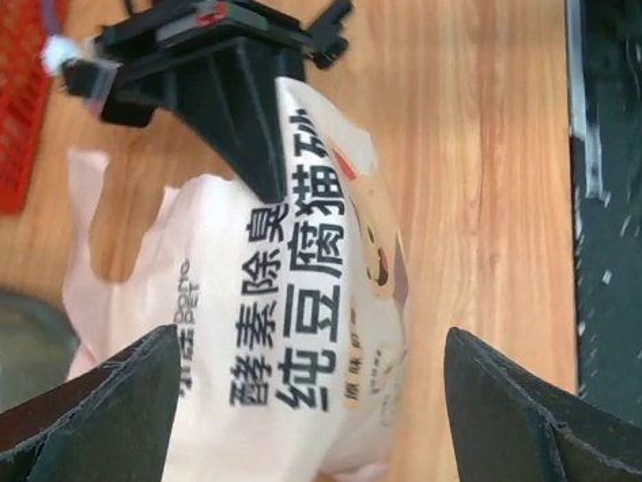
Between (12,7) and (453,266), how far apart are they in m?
0.408

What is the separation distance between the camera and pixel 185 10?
0.952ft

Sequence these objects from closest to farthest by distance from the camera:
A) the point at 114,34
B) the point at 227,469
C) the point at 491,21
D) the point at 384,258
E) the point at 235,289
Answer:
the point at 227,469 → the point at 235,289 → the point at 114,34 → the point at 384,258 → the point at 491,21

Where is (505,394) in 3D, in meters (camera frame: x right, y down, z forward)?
(0.034, 0.028, 0.106)

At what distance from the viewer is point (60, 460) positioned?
0.077 m

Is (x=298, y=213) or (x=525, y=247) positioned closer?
(x=298, y=213)

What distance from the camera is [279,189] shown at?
0.971 feet

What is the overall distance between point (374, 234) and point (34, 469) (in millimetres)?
284

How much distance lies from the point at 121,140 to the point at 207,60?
0.248 metres

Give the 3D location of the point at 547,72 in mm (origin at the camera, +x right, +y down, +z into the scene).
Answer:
(188, -139, 496)

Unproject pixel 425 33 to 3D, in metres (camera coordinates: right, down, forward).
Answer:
(0.091, -0.180, 0.522)

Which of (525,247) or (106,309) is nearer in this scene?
(106,309)

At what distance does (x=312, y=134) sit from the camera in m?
0.302

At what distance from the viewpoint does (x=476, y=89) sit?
0.498m

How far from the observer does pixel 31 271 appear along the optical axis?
0.488m

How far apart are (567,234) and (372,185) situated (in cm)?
18.1

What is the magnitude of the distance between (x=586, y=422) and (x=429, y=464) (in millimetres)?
335

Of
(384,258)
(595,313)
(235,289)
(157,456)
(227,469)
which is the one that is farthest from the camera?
(595,313)

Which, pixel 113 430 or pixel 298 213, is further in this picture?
pixel 298 213

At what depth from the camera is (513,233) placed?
0.453m

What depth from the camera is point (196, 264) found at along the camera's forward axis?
297 millimetres

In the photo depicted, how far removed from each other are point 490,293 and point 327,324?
209 mm

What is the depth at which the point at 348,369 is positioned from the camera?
0.274m
